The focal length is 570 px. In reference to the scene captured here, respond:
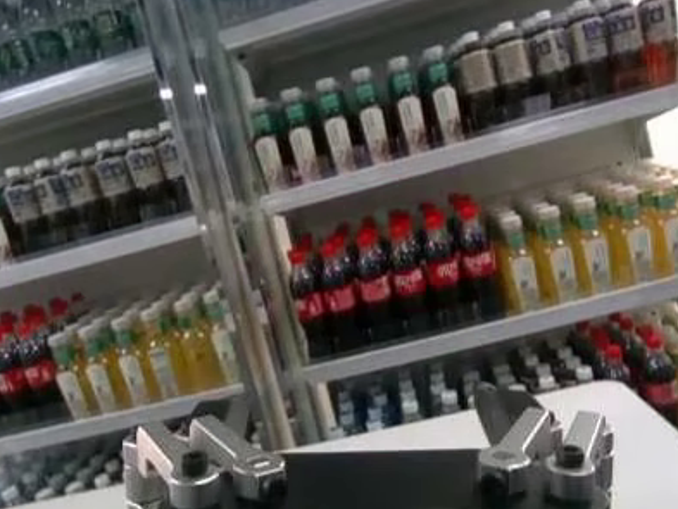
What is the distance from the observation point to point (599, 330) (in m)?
1.222

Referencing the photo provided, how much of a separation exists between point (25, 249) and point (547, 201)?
3.758 feet

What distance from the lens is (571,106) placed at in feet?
3.557

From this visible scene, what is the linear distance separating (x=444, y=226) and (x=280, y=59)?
550mm

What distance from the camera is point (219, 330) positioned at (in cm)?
118.9

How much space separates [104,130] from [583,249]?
114.7cm

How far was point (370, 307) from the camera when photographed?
1.157m

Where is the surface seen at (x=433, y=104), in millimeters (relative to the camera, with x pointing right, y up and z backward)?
(187, 294, -1133)

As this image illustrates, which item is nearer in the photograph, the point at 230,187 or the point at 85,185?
the point at 230,187

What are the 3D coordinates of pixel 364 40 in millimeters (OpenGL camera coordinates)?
(61, 500, -1359)

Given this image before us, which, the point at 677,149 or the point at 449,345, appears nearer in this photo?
the point at 449,345

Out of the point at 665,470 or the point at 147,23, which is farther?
the point at 147,23

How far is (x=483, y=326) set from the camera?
3.636 feet

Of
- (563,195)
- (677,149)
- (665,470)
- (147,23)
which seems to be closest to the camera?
(665,470)

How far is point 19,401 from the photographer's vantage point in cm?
125.7

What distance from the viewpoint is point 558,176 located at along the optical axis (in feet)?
4.633

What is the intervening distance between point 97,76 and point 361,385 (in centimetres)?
87.7

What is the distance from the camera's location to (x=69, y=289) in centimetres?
152.5

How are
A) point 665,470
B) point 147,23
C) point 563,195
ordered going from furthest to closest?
1. point 563,195
2. point 147,23
3. point 665,470

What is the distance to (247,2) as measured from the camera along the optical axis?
1.105 metres

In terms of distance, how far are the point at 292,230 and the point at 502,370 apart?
0.623 meters

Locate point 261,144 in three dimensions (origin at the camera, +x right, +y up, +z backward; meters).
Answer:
(-0.156, 0.220, -1.161)

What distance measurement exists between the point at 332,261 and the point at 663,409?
707 mm
